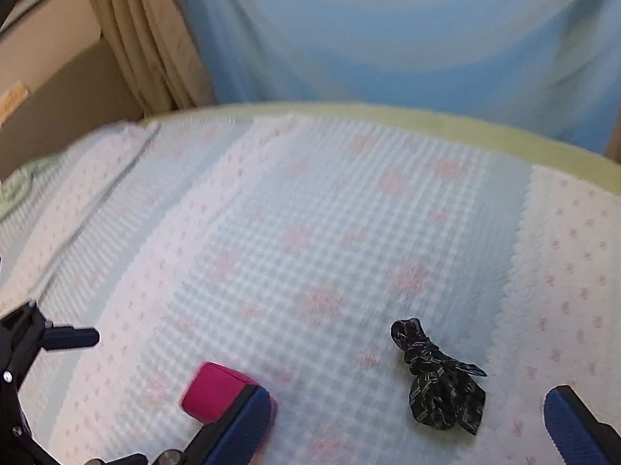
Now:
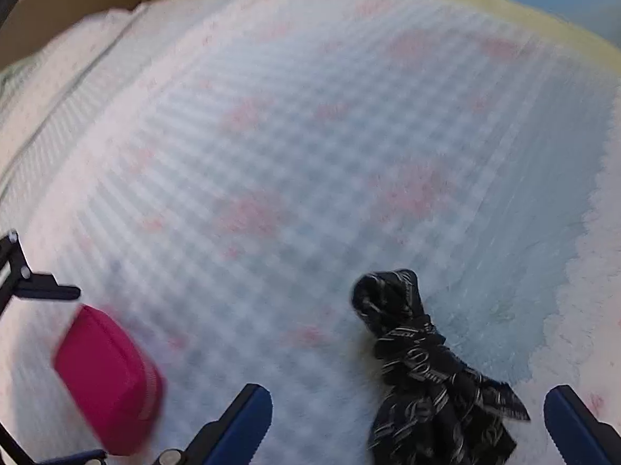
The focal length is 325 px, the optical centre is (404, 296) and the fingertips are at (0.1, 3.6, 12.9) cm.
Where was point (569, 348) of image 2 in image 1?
[508, 344]
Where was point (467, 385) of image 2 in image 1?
[452, 364]
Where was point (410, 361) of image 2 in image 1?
[422, 356]
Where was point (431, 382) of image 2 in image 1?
[434, 363]
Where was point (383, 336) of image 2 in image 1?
[408, 347]
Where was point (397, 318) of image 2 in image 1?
[413, 338]
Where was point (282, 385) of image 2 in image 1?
[357, 389]
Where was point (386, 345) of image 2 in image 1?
[410, 351]
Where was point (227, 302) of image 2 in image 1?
[316, 351]
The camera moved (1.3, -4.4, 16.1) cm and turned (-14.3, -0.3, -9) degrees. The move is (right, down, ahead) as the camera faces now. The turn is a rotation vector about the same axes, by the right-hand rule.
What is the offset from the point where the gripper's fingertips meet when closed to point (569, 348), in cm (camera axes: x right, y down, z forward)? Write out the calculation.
Match in image 1: (508, 344)
Lens distortion: large, but it mostly cancels out here
Corrected for the turn = (508, 344) rotated by (14.3, 0.3, 9) degrees = (506, 278)
Disparity in y = 278 - 348 = -70 px
Pixels from centre = 278 - 296 = -18 px
Depth = (focal length × move down - pixels from centre × move ahead) / disparity = (325 × (-4.4) - (-18) × 16.1) / (-70) = (-1430 - (-289.8)) / (-70) = -1140.2 / (-70) = 16.3 cm
Right of the camera ≈ 9.2 cm
Down from the camera ≈ 2.9 cm
Offset = (right, down, depth) - fingertips = (9.2, 2.9, 16.3) - (0.1, 3.6, 12.9) = (9.1, -0.7, 3.4) cm
Would closing now pinch that exact spot? no
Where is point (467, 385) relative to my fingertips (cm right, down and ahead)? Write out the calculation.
Match in image 1: (452, 364)
Lens distortion: small
Corrected for the turn = (452, 364) rotated by (14.3, 0.3, 9) degrees = (448, 289)
Disparity in y = 289 - 385 = -96 px
Pixels from centre = 289 - 296 = -7 px
Depth = (focal length × move down - pixels from centre × move ahead) / disparity = (325 × (-4.4) - (-7) × 16.1) / (-96) = (-1430 - (-112.7)) / (-96) = -1317.3 / (-96) = 13.7 cm
Right of the camera ≈ 2.8 cm
Down from the camera ≈ 3.9 cm
Offset = (right, down, depth) - fingertips = (2.8, 3.9, 13.7) - (0.1, 3.6, 12.9) = (2.7, 0.3, 0.8) cm
Would closing now pinch that exact spot? maybe
